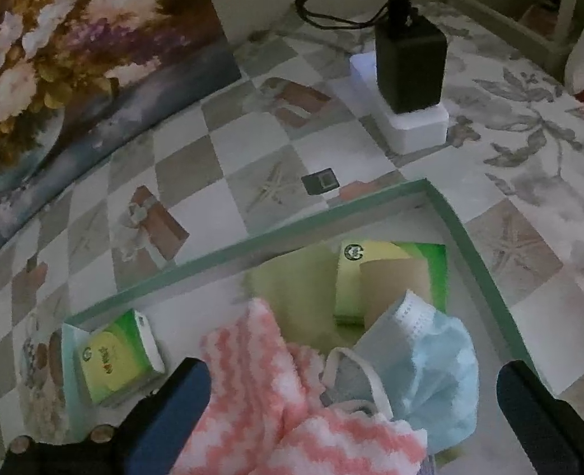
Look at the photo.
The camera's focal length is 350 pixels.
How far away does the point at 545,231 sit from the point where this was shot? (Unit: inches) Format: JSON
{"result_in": 7.8}
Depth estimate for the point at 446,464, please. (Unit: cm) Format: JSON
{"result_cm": 14.7}
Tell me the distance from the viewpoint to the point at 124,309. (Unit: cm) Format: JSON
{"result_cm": 23.6}
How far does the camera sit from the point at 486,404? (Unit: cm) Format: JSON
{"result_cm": 15.6}
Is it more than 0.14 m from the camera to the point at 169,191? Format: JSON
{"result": true}
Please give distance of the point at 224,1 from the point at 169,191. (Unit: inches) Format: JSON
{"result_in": 10.7}
